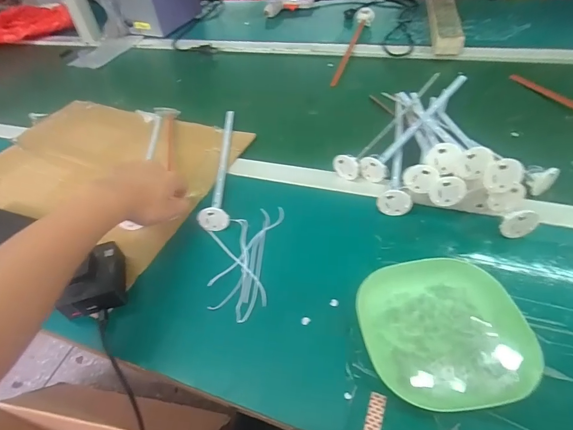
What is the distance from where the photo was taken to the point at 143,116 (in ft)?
2.277

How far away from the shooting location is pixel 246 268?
0.439 m

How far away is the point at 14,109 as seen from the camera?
0.854 meters

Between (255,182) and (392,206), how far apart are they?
0.644 feet

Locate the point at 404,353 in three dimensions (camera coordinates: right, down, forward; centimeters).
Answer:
(11.1, 13.2, 35.2)

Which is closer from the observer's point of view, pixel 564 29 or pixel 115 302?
pixel 115 302

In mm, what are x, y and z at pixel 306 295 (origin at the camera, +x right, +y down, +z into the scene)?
(22, 90, 410)

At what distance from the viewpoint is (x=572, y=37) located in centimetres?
81.6

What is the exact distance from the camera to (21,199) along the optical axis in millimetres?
552

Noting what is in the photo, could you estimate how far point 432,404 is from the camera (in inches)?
12.52

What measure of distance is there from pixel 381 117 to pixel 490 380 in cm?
46.3

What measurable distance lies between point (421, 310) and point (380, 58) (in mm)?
622

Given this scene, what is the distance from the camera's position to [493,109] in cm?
64.0

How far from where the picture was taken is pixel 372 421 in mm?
321

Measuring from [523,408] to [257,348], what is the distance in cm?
24.1

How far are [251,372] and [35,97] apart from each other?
0.910 meters

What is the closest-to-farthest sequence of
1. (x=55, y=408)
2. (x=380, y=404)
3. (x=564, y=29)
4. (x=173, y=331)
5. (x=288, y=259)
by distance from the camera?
(x=380, y=404)
(x=173, y=331)
(x=288, y=259)
(x=564, y=29)
(x=55, y=408)

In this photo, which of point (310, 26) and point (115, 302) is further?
point (310, 26)

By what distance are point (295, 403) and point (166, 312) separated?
6.93 inches

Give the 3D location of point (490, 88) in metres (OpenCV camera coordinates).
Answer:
(0.357, -0.222, 0.673)

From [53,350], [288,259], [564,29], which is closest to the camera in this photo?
[288,259]

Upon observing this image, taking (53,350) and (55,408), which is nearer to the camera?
(55,408)

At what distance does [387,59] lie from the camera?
810 mm
